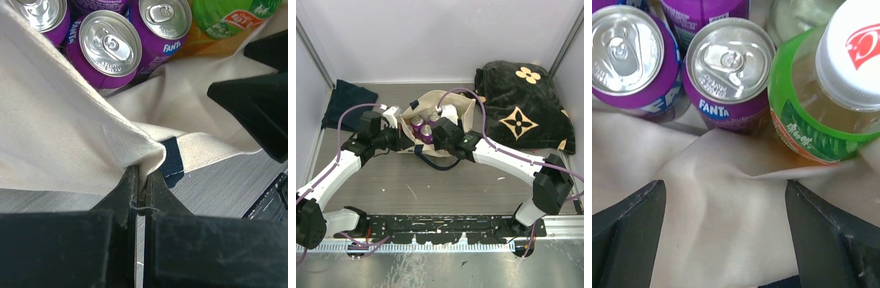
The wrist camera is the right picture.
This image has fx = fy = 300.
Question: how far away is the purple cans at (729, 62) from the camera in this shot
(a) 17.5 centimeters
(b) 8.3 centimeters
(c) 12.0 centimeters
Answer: (a)

